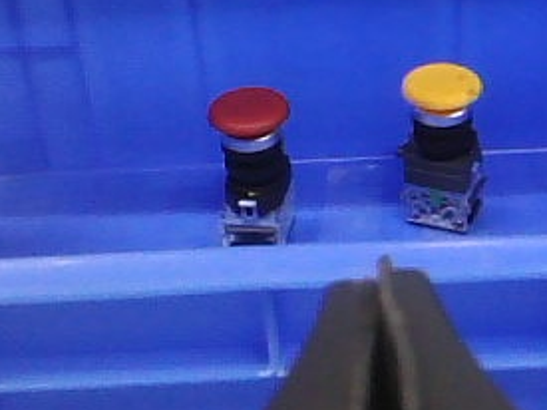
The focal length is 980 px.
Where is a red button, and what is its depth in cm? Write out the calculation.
Position in the image: (251, 118)
Opposite edges: (207, 113), (289, 113)
Apparent size = 289 − 207 = 82 px
Physical size ≈ 3.8 cm
Distance = focal length × physical size / apparent size = 980 × 3.8 / 82 = 45.4 cm
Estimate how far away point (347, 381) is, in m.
0.088
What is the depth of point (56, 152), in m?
0.551
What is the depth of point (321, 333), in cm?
9.8
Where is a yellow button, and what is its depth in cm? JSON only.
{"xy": [444, 90], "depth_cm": 46.7}
